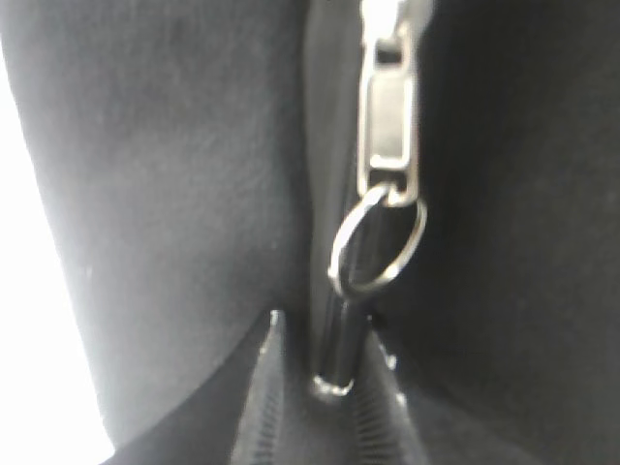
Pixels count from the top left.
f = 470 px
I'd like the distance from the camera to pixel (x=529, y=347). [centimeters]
Its depth is about 11.7 cm.
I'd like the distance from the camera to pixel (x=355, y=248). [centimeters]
Its depth is about 10.4 cm.
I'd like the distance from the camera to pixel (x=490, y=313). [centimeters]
Its depth is about 11.6 cm.
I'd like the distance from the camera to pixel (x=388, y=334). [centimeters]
Its depth is about 10.2 cm.
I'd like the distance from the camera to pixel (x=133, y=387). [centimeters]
Its depth is about 13.8 cm.
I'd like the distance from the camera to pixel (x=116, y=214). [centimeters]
Its depth is about 12.5 cm.
